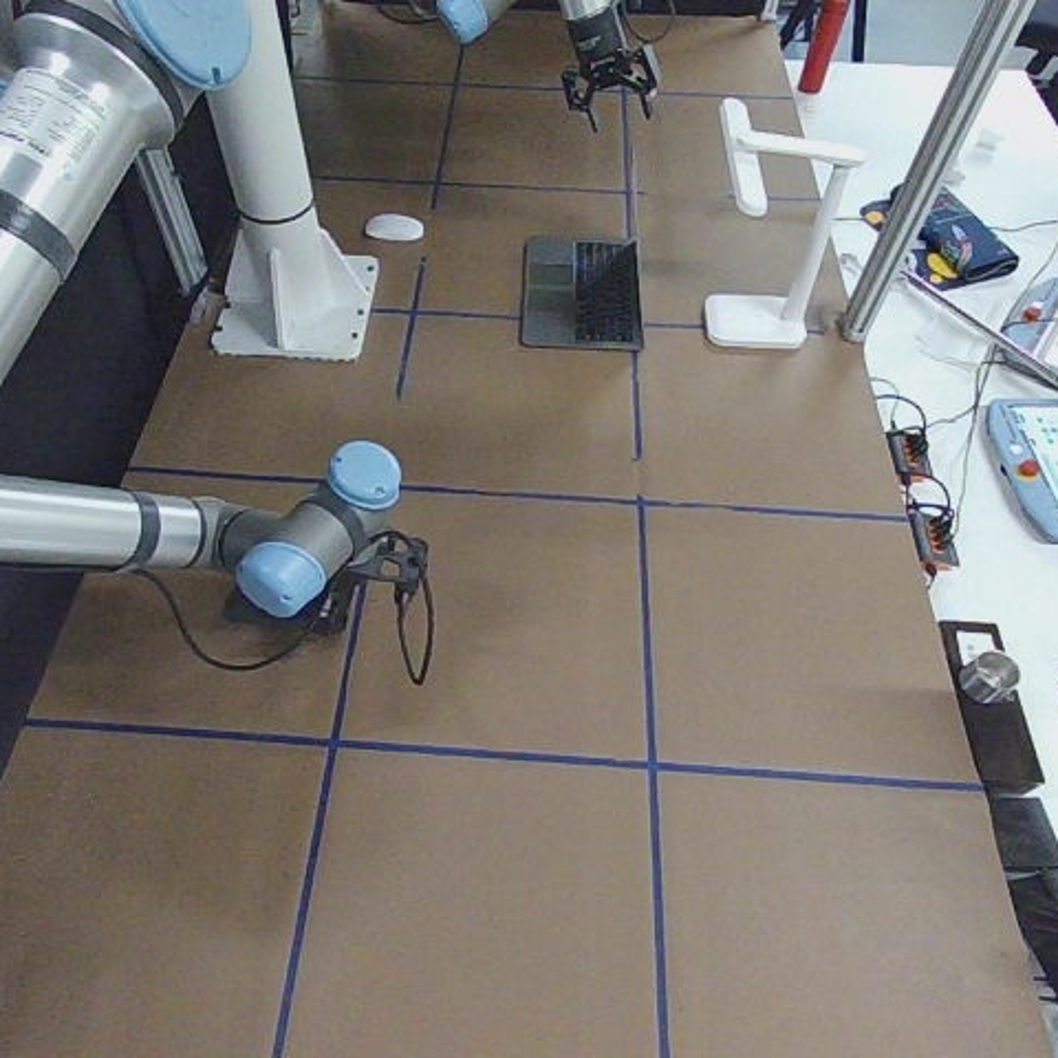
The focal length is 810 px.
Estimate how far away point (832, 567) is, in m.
1.178
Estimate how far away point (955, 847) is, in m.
0.952
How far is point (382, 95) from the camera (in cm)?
191.6
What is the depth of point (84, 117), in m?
0.540
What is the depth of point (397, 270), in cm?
155.7
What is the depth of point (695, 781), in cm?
99.5
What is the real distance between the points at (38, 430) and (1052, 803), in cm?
148.6
